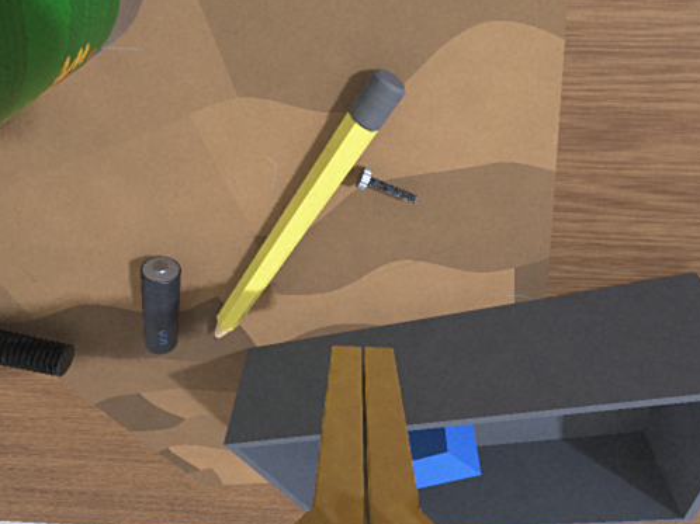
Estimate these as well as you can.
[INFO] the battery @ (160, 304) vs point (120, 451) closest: The battery @ (160, 304).
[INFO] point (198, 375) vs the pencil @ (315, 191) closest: The pencil @ (315, 191).
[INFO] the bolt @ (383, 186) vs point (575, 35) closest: Point (575, 35).
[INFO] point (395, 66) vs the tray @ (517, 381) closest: Point (395, 66).
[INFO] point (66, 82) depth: 12.1 cm.
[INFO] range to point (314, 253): 16.3 cm.
